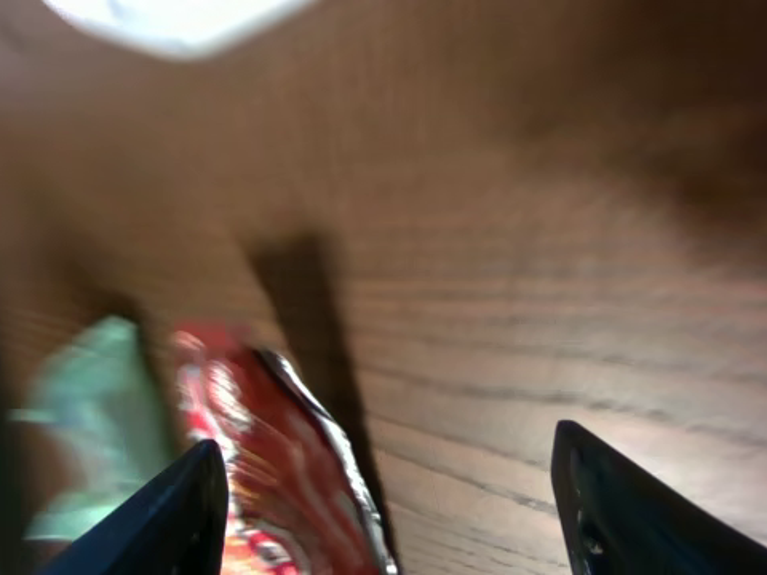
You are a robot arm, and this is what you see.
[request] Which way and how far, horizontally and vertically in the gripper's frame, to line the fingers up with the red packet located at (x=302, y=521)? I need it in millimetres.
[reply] 26 millimetres to the left; 84 millimetres down
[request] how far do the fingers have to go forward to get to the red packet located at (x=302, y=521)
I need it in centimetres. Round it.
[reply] 6 centimetres
